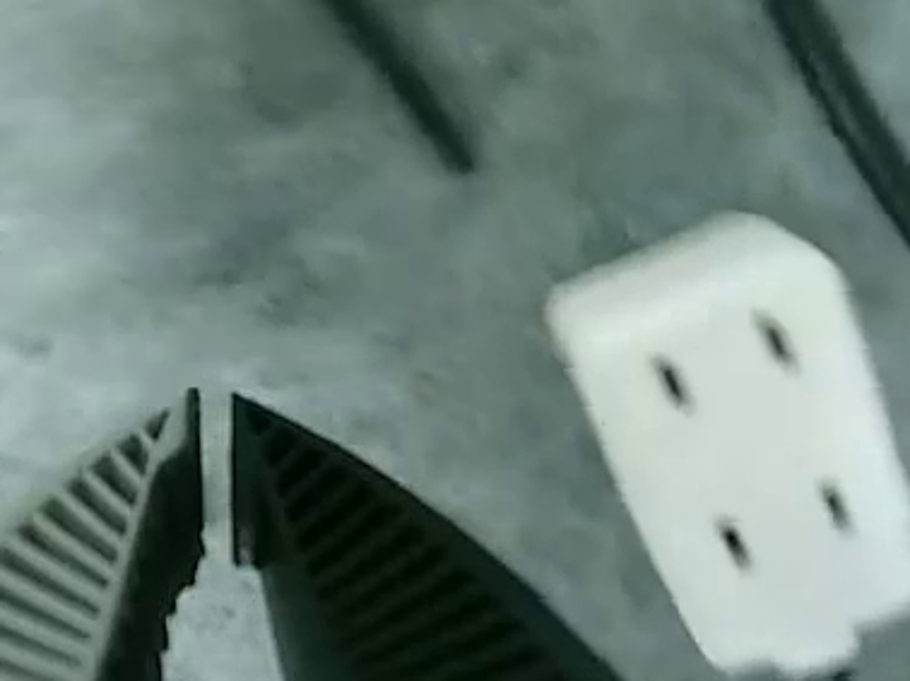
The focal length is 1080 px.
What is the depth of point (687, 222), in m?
0.137
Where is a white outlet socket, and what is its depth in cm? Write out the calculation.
Position in the image: (742, 441)
Endpoints: (670, 242), (849, 658)
Size in pixels = √((849 − 670)² + (658 − 242)²) = 453 px
Real size ≈ 5.2 cm
Depth = focal length × real size / size in pixels = 1080 × 5.2 / 453 = 12.4 cm
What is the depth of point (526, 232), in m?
0.138
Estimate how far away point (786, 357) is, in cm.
11.8
